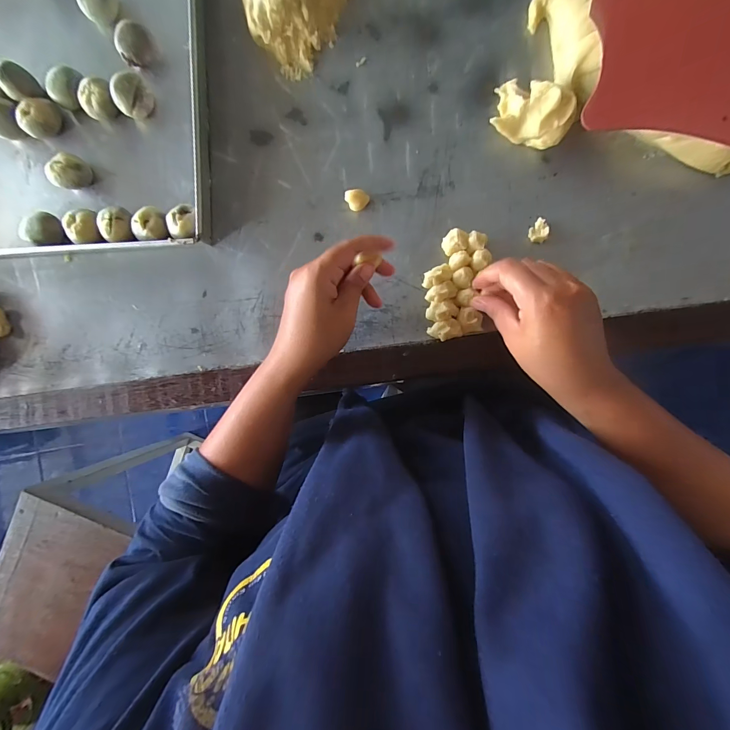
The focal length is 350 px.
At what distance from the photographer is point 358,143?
0.382 meters

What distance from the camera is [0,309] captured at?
415mm

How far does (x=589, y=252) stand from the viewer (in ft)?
1.190

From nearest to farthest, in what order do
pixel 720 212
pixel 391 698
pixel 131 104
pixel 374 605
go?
pixel 391 698 < pixel 374 605 < pixel 720 212 < pixel 131 104

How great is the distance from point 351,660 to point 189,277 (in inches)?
15.14

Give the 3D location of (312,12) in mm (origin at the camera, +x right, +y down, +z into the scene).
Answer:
(-54, -365, 368)

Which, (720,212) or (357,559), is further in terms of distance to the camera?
(720,212)

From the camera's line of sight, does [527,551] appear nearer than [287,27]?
Yes

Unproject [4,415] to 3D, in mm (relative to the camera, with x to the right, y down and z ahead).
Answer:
(-406, 57, 399)

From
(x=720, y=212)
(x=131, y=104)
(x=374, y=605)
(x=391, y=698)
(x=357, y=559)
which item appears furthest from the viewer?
(x=131, y=104)

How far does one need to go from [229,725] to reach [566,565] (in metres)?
0.157

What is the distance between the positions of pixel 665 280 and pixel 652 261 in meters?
0.023

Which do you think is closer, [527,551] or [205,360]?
[527,551]

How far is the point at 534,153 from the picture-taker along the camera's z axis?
0.367m

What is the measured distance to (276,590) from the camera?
0.176 metres

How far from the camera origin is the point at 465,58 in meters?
0.370

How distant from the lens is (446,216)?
375 mm

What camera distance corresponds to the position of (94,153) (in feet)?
1.381

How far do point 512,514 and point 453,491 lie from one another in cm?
5.0

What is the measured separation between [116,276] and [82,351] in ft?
0.307

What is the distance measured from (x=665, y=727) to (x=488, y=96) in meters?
0.473

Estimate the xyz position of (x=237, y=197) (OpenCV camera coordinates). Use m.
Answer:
(-0.141, -0.184, 0.390)

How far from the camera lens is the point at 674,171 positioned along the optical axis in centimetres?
34.9
